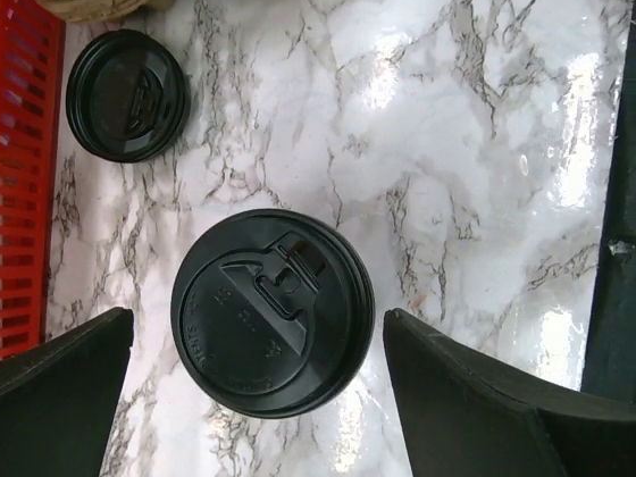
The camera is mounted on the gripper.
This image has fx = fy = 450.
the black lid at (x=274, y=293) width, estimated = 9 centimetres.
